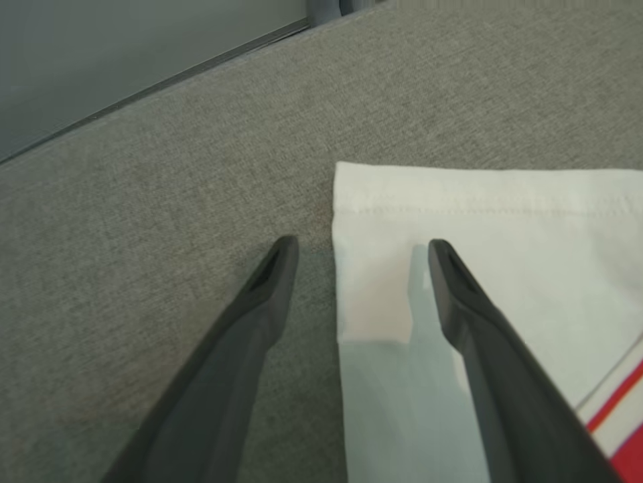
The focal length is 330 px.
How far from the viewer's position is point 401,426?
0.329ft

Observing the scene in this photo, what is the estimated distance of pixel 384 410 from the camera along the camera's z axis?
0.334ft

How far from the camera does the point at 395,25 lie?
13.9 centimetres

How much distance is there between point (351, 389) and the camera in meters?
0.103

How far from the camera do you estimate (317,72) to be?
0.134 meters

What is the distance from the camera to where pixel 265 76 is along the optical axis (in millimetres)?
136

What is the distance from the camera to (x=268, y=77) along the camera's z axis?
13.6 centimetres

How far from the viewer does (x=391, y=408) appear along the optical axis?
0.102 m
